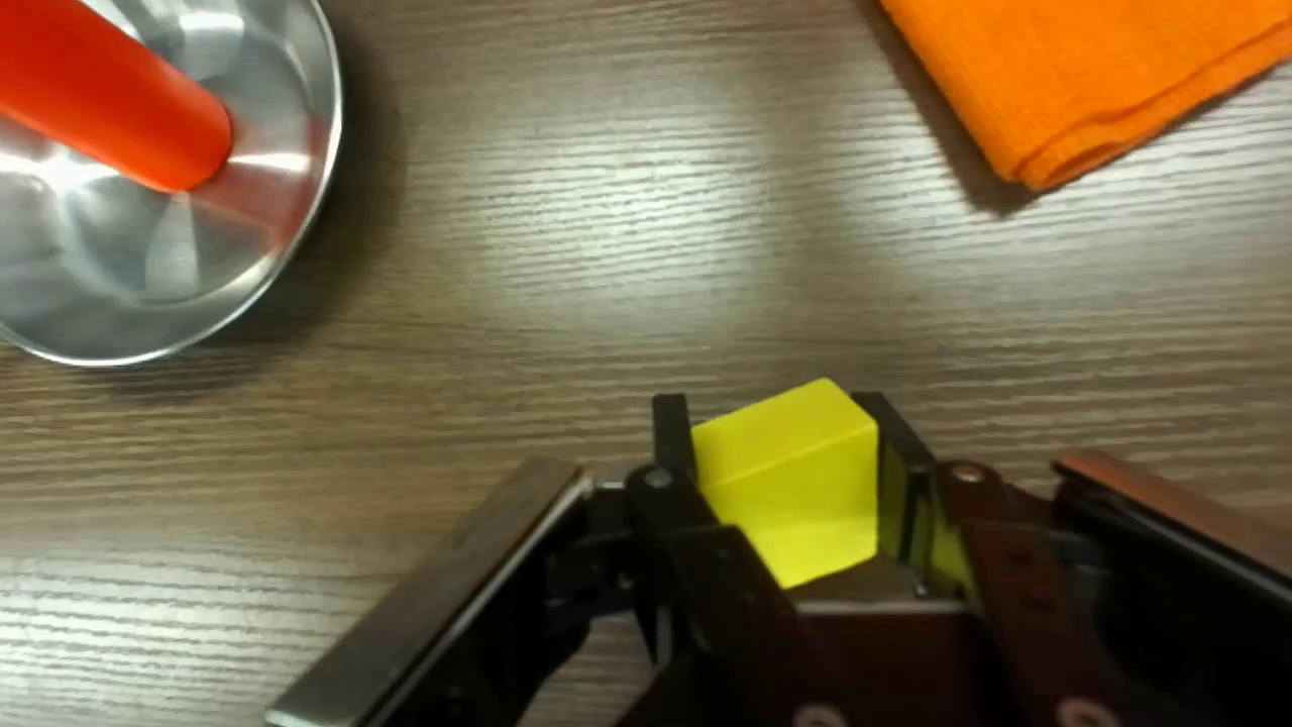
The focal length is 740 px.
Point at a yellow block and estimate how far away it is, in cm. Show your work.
Position in the image: (787, 452)
Endpoints: (767, 400), (831, 572)
Apparent size = √((831 − 767)² + (572 − 400)²) = 184 px
Actual size ≈ 3.9 cm
Distance from the camera = focal length × actual size ÷ apparent size = 740 × 3.9 ÷ 184 = 15.7 cm
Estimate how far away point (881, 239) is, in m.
0.199
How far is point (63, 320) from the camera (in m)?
0.222
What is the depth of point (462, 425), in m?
0.215
